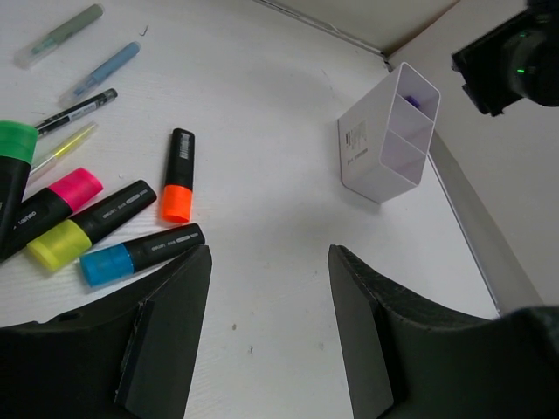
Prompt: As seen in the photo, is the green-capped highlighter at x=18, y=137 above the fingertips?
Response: Yes

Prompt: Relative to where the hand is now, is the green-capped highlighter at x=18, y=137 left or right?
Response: Left

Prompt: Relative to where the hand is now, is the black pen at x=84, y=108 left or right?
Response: Left

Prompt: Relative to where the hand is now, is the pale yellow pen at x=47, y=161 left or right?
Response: Left

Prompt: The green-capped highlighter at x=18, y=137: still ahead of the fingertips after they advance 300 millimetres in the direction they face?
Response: No

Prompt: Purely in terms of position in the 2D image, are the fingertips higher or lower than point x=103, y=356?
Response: Higher

